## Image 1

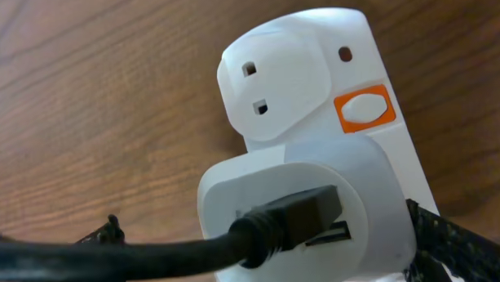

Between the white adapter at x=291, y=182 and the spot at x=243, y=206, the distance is 1.8 cm.
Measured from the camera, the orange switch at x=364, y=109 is 10.5 cm away.
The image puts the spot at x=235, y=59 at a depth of 12.0 cm.
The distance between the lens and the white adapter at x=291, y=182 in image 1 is 7.9 cm.
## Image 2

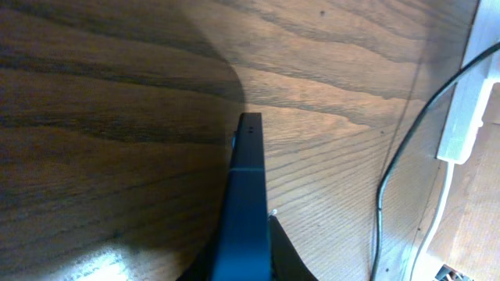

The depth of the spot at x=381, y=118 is 18.7 cm.
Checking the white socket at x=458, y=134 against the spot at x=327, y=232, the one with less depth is the spot at x=327, y=232.
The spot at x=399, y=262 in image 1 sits 7.4 cm from the camera.
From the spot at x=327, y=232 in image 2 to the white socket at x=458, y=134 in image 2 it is 23.7 cm.
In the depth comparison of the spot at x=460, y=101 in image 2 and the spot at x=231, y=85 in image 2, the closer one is the spot at x=231, y=85 in image 2.
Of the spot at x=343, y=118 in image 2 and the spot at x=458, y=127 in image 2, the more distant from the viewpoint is the spot at x=458, y=127 in image 2.
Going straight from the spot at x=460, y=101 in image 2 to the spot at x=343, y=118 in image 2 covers 23.3 cm.
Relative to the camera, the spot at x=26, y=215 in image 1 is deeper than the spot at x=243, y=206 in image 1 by 13.4 cm.
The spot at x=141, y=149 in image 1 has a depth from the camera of 17.5 cm.
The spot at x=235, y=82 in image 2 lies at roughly 9.5 cm from the camera.
